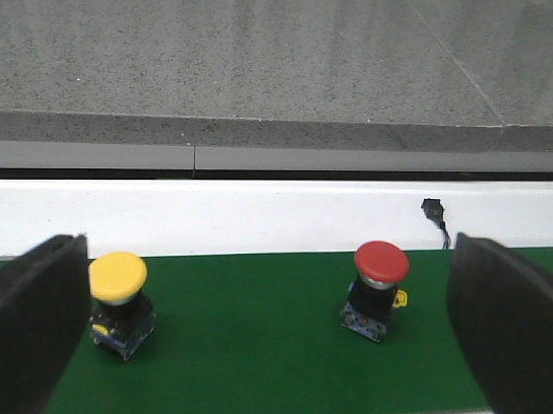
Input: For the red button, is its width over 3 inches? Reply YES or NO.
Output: NO
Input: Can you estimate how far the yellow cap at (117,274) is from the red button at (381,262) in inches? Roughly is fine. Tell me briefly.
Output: Close to 7 inches.
